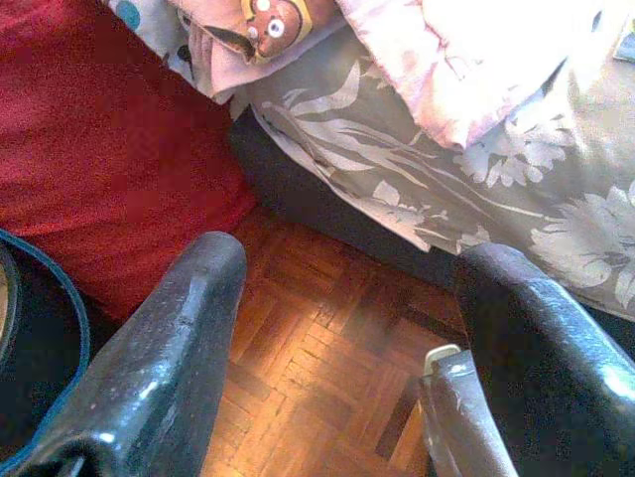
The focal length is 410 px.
Can you tell me whether the spot at 598,305 or the spot at 394,16 is closer to the camera?
Answer: spot at 394,16
Need the farther of the parquet floor seen at 317,369 and the spot at 22,107 from the camera.
Answer: parquet floor seen at 317,369
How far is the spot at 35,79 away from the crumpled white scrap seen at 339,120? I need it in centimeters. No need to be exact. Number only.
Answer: can't see any crumpled white scrap
What's the distance from my viewpoint to the spot at 33,75? I need it in centimeters. No need to be exact. Number only.
Answer: 42
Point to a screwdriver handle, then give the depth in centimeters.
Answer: screwdriver handle not visible
